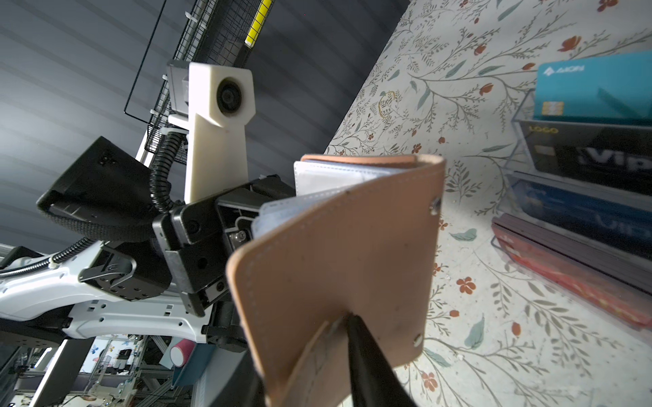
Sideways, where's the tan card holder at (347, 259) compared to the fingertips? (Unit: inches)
Right by 0.5 inches
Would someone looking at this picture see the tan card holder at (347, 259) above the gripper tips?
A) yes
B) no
A) yes
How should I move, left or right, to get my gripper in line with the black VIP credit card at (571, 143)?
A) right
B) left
A) right
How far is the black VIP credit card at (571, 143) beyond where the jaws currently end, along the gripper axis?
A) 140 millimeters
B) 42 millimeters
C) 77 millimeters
C) 77 millimeters
